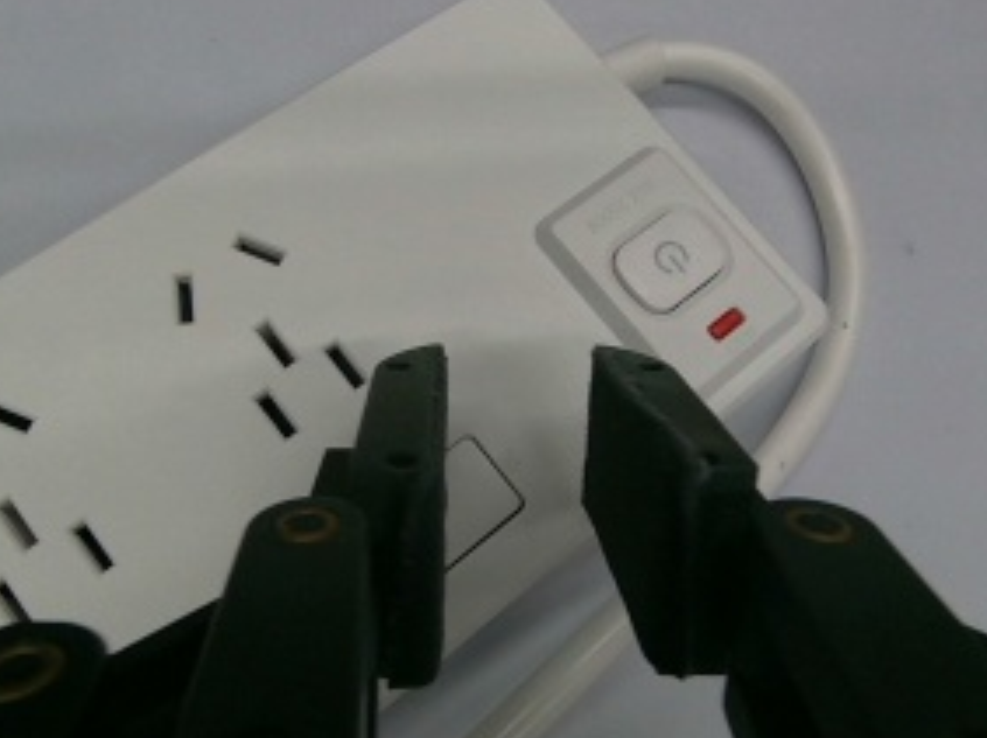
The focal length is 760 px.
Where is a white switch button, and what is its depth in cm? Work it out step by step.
Pixel: (673, 257)
Edge pixels: (648, 229), (694, 291)
Size in pixels = √((694 − 648)² + (291 − 229)²) = 77 px
Actual size ≈ 1.2 cm
Distance from the camera = focal length × actual size / size in pixels = 760 × 1.2 / 77 = 11.8 cm
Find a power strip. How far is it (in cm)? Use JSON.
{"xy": [26, 473], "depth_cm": 10.7}
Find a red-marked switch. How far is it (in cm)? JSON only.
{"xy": [729, 320], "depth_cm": 12.0}
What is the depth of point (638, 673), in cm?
13.1
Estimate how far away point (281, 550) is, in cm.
6.6
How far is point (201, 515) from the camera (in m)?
0.108
